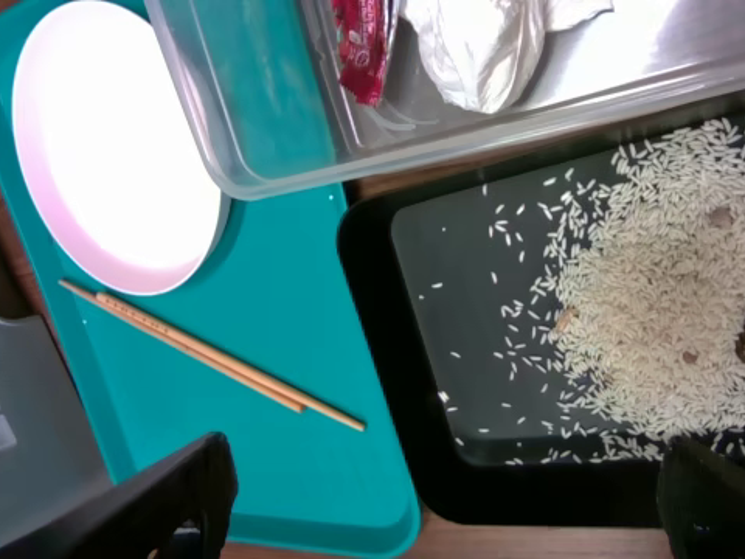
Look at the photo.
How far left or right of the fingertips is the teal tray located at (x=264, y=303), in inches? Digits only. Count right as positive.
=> -4.8
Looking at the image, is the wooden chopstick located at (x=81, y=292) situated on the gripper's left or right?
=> left
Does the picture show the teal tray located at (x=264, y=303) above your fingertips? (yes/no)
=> Yes.
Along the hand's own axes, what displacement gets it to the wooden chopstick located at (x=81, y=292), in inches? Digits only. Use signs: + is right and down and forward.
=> [-11.5, 4.2, 11.2]
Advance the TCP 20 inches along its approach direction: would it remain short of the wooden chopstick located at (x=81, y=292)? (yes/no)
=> No.
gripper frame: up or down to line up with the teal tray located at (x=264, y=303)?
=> down
